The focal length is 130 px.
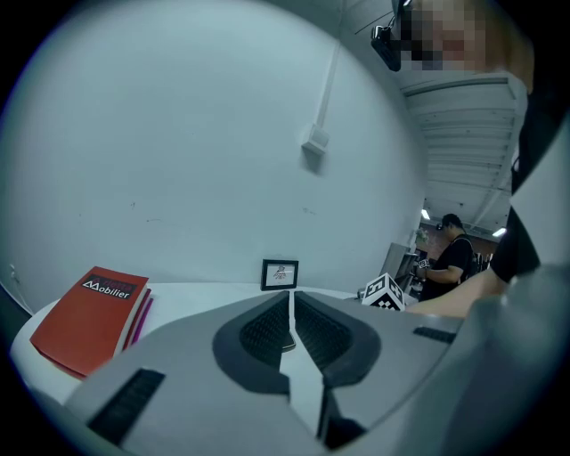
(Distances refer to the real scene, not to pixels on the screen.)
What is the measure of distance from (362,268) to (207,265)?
89.7cm

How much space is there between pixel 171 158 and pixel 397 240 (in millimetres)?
1597

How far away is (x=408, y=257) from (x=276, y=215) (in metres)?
1.291

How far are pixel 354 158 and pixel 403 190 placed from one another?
29.31 inches

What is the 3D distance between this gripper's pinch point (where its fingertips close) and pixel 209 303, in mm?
351

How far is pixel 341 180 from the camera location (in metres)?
0.566

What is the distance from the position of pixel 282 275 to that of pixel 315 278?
21.2cm

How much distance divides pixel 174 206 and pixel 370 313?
0.465 meters

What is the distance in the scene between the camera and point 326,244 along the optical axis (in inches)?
24.04

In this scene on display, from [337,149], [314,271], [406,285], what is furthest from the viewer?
[406,285]

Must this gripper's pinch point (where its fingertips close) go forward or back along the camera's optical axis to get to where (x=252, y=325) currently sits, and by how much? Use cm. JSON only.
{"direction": "back", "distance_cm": 4.4}

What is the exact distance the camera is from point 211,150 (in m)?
0.332

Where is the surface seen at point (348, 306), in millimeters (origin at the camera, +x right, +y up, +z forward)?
(41, -53, 76)

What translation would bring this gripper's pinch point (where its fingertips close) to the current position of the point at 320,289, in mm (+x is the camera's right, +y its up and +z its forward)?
(144, -230, 453)

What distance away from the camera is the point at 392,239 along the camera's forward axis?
970 millimetres

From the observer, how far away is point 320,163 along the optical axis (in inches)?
19.60

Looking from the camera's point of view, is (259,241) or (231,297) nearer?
(231,297)

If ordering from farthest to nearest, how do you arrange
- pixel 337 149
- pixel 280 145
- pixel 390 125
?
pixel 390 125 > pixel 337 149 > pixel 280 145

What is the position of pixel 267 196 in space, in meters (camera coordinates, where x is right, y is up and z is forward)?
(-0.062, 0.102, 0.439)

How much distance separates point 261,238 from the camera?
0.463 meters

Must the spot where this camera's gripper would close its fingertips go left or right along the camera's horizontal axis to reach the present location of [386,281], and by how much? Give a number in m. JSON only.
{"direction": "right", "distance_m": 0.192}

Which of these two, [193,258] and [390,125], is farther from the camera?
[390,125]

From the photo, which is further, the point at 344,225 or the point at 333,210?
the point at 344,225

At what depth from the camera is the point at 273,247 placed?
0.492m

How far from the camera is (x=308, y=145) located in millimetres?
432

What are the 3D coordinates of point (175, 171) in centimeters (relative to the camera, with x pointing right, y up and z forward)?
(-31.1, 15.7, 30.1)

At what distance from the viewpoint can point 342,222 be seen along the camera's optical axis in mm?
627
